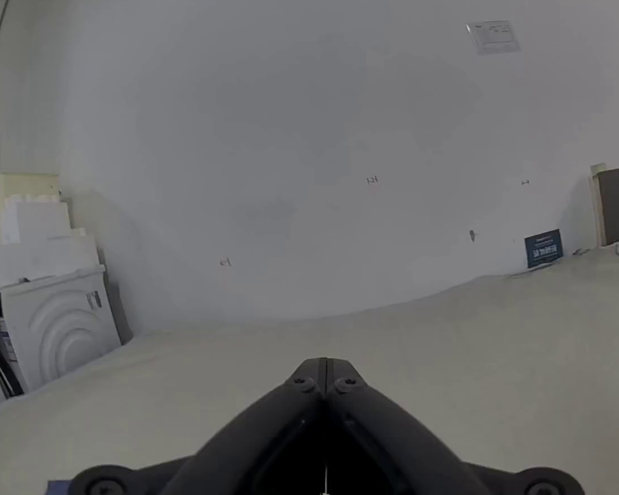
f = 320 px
Determine whether pixel 262,392 is positioned at a distance of less than 40 cm from the camera. Return a boolean. false
Which has the larger distance to the camera, pixel 91,300 or pixel 399,390? pixel 91,300
Please tell me the depth of pixel 254,64 as seen from the camera. 117.4 cm
In terms of depth, which comes first from the camera: pixel 537,237 or pixel 127,122? pixel 537,237
Estimate how far from the lens pixel 339,21 is. 109.3 cm
